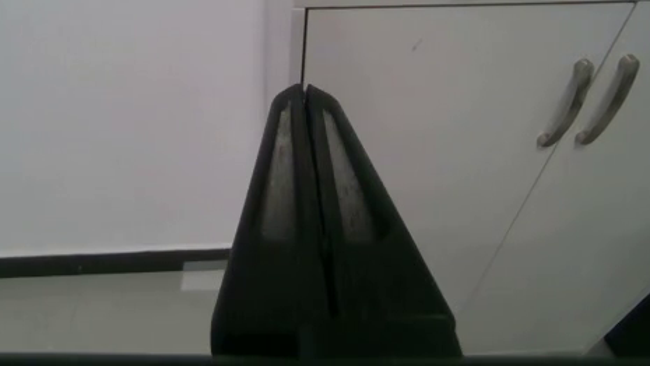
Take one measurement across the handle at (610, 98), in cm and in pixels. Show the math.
Actual size ≈ 7.5 cm
Edge pixels: (585, 144), (635, 57)
Size in the image = sqrt((635 - 585)^2 + (144 - 57)^2) = 100 px
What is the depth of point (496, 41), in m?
0.291
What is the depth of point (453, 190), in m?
0.383
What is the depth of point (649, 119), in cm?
35.1
